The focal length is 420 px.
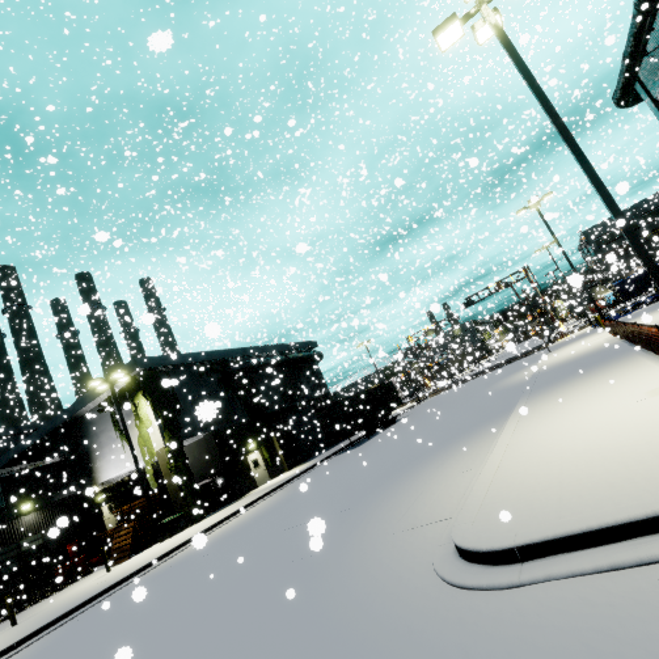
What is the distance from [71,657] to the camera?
9811 millimetres

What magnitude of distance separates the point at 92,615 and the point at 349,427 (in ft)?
61.0

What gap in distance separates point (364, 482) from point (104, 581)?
41.5 feet

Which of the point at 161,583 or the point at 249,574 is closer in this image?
the point at 249,574

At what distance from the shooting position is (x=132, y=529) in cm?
2347

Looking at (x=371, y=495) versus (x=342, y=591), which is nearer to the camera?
(x=342, y=591)

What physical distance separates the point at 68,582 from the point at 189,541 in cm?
1021

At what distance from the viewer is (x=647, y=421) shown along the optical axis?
726cm

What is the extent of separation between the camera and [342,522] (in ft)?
35.9

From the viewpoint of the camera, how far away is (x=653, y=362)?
11964 mm

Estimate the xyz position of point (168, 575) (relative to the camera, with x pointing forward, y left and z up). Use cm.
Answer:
(1435, 552, -844)

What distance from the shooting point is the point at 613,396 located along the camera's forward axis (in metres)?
10.1

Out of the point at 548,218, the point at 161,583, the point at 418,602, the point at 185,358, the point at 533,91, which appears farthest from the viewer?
the point at 185,358

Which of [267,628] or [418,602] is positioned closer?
[418,602]

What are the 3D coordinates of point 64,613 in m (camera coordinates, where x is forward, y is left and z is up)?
(14.56, 9.23, -9.91)

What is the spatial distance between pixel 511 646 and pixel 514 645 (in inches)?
1.0

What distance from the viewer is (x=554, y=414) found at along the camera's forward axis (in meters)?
11.0

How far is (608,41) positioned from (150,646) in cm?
1185

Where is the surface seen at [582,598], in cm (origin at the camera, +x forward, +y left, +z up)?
(400, -240, -255)

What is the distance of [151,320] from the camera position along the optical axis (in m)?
5.80

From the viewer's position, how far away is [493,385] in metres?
30.4

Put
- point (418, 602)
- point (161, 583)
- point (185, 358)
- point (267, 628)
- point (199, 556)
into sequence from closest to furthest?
point (418, 602)
point (267, 628)
point (161, 583)
point (199, 556)
point (185, 358)

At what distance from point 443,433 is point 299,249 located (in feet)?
50.4
